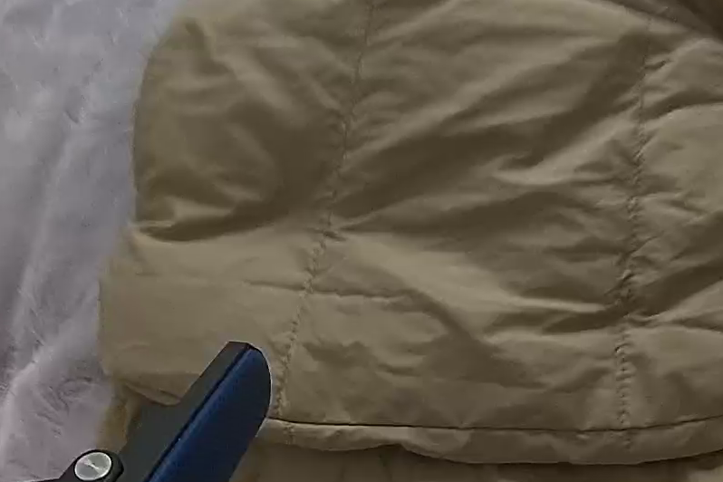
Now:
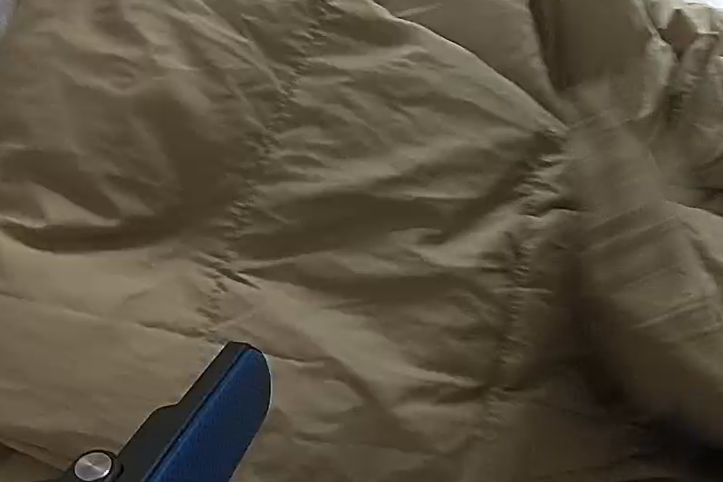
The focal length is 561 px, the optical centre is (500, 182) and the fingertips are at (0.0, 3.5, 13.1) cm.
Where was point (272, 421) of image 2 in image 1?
[354, 358]
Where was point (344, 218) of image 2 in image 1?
[424, 162]
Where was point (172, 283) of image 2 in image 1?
[282, 250]
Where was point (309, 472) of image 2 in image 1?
[397, 407]
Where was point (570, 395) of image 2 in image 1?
out of view
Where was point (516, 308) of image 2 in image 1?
[637, 220]
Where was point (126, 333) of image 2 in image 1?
[231, 290]
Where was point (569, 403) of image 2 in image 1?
out of view
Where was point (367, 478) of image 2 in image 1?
[463, 416]
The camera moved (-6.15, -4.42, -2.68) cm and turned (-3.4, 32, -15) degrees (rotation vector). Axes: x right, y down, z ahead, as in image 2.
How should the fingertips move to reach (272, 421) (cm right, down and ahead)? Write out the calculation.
Match in image 1: (354, 358)
Lens distortion: large, but it mostly cancels out here
With the camera's turn undone = (354, 358) rotated by (3.4, -32, 15) degrees = (-145, 275)
Shift in x = -145 - 272 = -417 px
Pixels from centre = -145 - 500 = -645 px
Depth = (focal length × move right - pixels from centre × move ahead) / shift = (561 × (-6.15) - (-645) × (-2.68)) / (-417) = (-3450.15 - 1728.6) / (-417) = -5178.75 / (-417) = 12.4 cm
Right of the camera ≈ -5.8 cm
Down from the camera ≈ 6.0 cm
Offset = (right, down, depth) - fingertips = (-5.8, 6.0, 12.4) - (0.0, 3.5, 13.1) = (-5.8, 2.5, -0.7) cm
Would closing now pinch that exact spot? no
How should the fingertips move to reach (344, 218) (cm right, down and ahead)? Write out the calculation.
Match in image 1: (424, 162)
Lens distortion: small
With the camera's turn undone = (424, 162) rotated by (3.4, -32, 15) degrees = (54, 43)
Shift in x = 54 - 344 = -290 px
Pixels from centre = 54 - 500 = -446 px
Depth = (focal length × move right - pixels from centre × move ahead) / shift = (561 × (-6.15) - (-446) × (-2.68)) / (-290) = (-3450.15 - 1195.28) / (-290) = -4645.43 / (-290) = 16.0 cm
Right of the camera ≈ -4.6 cm
Down from the camera ≈ 1.1 cm
Offset = (right, down, depth) - fingertips = (-4.6, 1.1, 16.0) - (0.0, 3.5, 13.1) = (-4.6, -2.4, 2.9) cm
Would closing now pinch that exact spot? no
